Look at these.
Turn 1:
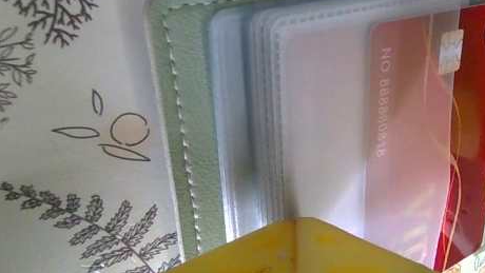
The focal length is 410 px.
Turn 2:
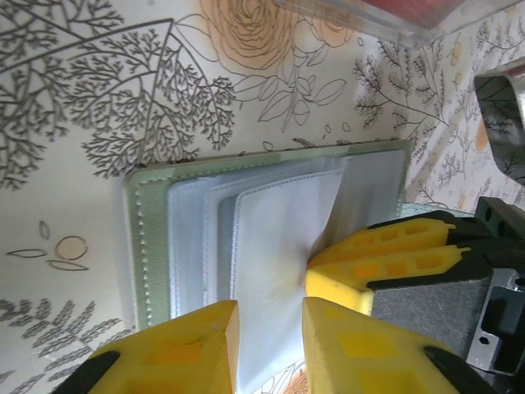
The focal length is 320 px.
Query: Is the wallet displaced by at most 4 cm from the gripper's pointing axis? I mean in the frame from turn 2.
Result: Yes
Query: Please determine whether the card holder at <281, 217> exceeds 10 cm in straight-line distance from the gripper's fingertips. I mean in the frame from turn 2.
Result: No
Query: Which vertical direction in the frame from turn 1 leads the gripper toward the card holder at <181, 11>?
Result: up
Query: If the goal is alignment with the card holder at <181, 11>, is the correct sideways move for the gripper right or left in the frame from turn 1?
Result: left
